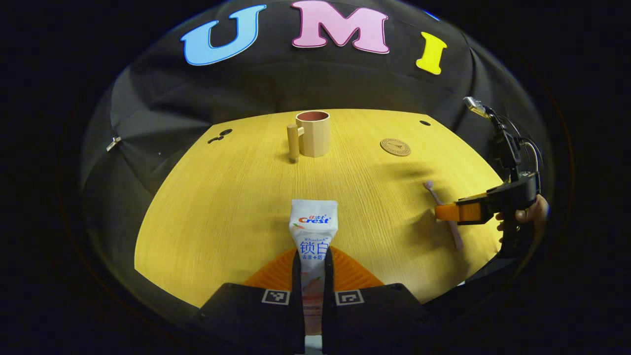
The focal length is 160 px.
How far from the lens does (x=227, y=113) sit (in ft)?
1.74

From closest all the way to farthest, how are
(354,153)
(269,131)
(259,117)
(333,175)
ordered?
(333,175), (354,153), (269,131), (259,117)

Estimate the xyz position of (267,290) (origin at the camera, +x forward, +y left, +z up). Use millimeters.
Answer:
(64, 26, -68)

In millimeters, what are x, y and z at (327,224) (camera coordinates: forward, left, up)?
(139, -11, -44)

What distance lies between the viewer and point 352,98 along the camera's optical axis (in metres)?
0.53

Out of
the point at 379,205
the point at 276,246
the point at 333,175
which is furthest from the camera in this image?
the point at 333,175

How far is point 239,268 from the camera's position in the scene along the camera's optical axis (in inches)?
6.84

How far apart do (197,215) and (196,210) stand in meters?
0.02

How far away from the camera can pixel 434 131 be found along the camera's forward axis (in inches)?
18.84

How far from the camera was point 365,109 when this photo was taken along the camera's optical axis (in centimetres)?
59.2

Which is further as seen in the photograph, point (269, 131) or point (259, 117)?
point (259, 117)

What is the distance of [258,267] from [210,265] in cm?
8.3

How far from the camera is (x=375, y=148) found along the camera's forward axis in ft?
1.24

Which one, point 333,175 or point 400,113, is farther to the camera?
point 400,113

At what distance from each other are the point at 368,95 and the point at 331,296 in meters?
0.68

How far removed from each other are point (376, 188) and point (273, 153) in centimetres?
25.4

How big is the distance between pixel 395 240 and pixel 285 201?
0.19 metres

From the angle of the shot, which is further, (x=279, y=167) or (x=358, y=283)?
(x=279, y=167)

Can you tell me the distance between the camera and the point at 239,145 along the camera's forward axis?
411mm

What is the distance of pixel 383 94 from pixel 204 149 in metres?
0.71

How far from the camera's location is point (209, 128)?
0.54 m

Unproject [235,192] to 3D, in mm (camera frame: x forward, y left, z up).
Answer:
(280, 155, -24)

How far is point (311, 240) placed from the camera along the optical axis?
0.419 ft
